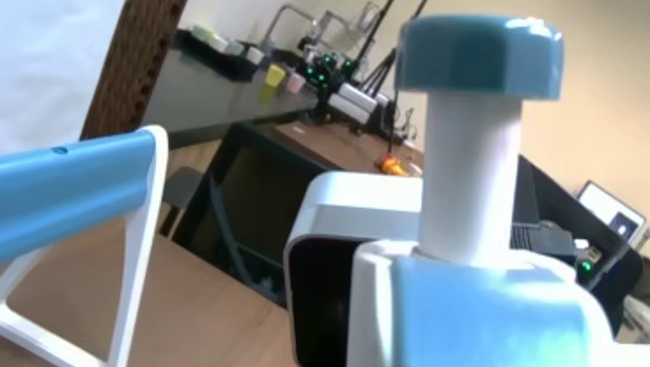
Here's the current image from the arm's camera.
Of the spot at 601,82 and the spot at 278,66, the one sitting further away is the spot at 601,82.
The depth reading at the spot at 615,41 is four thousand eight hundred eleven millimetres.
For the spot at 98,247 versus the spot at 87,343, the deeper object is the spot at 98,247.
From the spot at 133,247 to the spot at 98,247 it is three hundred twenty-four millimetres.
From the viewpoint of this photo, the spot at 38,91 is six hundred fifty-two millimetres away.
